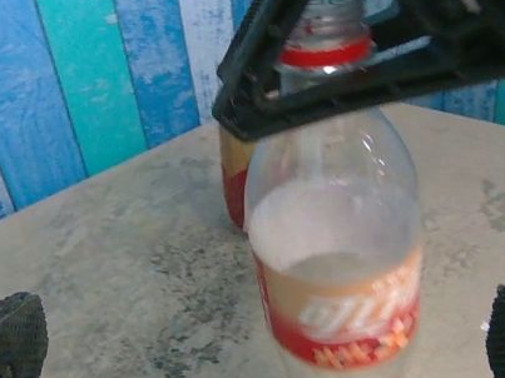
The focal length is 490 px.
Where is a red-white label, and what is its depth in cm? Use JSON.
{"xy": [341, 284], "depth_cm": 15.6}
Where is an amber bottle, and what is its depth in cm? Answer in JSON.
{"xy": [233, 174], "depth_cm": 45.9}
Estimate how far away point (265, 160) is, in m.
0.16
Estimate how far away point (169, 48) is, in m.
0.68
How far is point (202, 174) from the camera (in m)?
0.60
